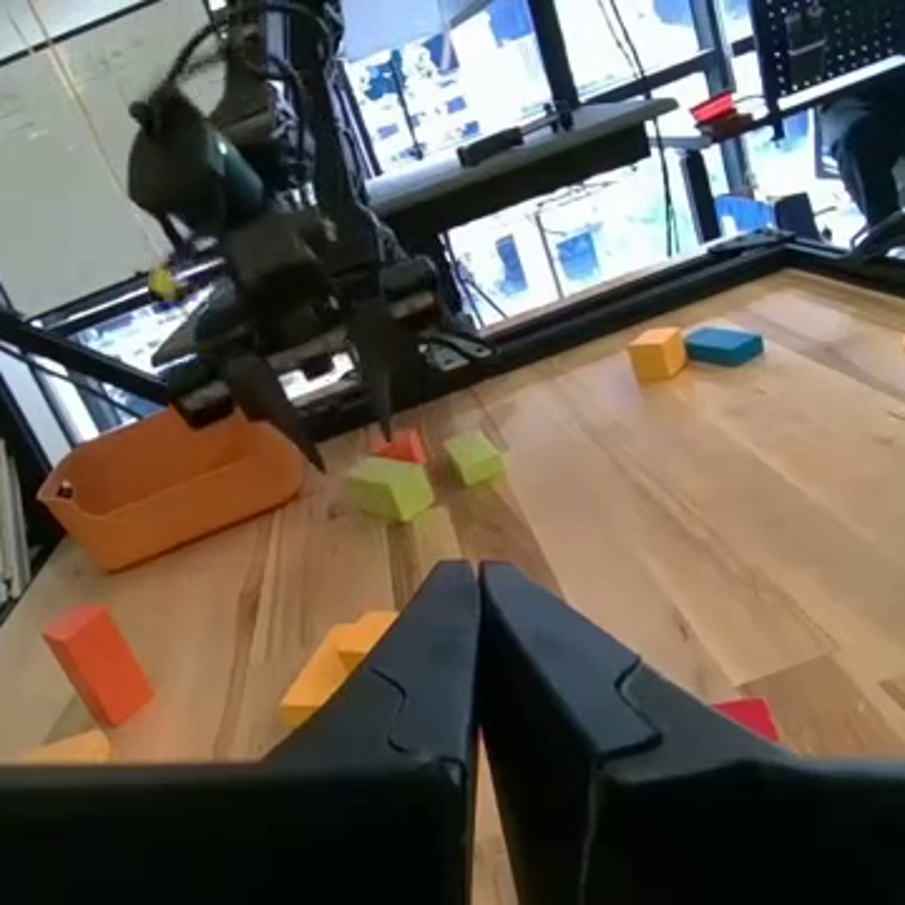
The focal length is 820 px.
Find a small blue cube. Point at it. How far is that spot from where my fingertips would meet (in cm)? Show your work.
Where the fingertips would meet: at (488, 595), depth ≈ 10.9 cm
Small blue cube: at (717, 348), depth ≈ 60.1 cm
Ahead = object depth - fingertip depth = 60.1 - 10.9 = 49.2 cm
Right of the fingertips ≈ 21.6 cm
Down from the fingertips ≈ -9.8 cm
Distance = sqrt(ahead^2 + right^2 + down^2) = sqrt(49.2^2 + 21.6^2 + (-9.8)^2) = 54.6 cm
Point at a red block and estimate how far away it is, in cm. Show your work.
Position in the image: (84, 639)
Edges: (70, 614), (129, 714)
Apparent size = sqrt((129 - 70)^2 + (714 - 614)^2) = 116 px
Real size ≈ 6.3 cm
Depth = focal length * real size / apparent size = 820 * 6.3 / 116 = 44.5 cm
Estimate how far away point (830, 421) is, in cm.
47.6
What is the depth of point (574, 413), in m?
0.619
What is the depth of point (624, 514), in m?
0.464
